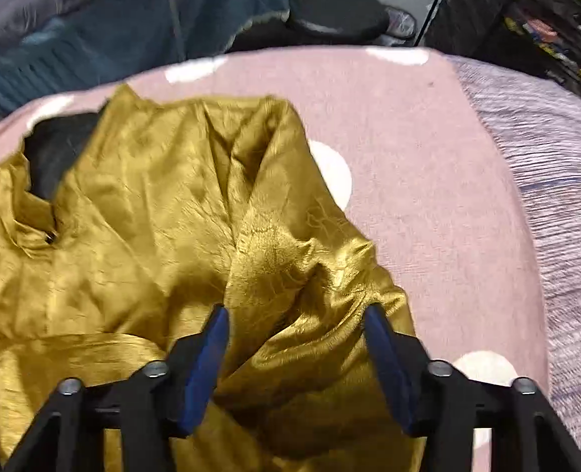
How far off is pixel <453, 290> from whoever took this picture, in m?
Pixel <453, 290> sits 0.20 m from the camera.
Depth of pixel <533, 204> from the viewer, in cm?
The range from the camera to pixel <533, 204> is 20 cm.
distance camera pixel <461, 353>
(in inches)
From the viewpoint of this photo, pixel <461, 353> is 7 in away.
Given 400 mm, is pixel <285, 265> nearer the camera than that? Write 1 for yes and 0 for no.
1
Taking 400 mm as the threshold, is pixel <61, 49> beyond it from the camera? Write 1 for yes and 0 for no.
1
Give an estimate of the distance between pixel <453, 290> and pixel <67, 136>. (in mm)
From pixel <453, 290> to pixel <67, 136> it is 366 mm.
